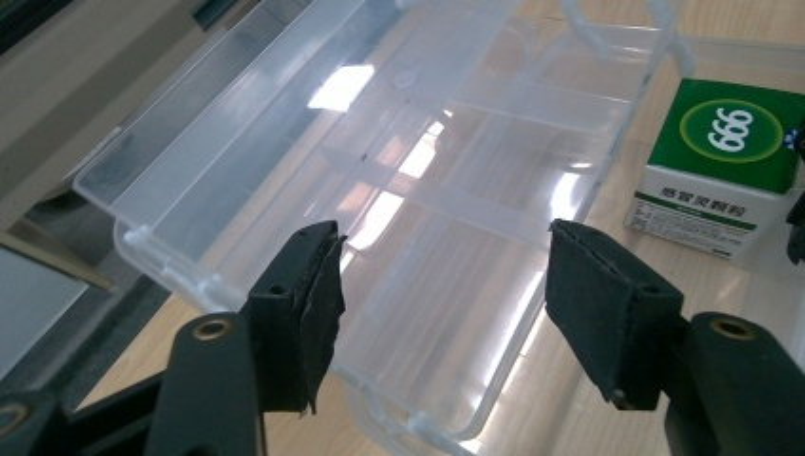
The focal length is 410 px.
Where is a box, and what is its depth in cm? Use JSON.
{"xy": [711, 194], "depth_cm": 24.7}
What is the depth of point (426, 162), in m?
0.42
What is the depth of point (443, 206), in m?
0.38
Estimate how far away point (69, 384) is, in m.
1.12
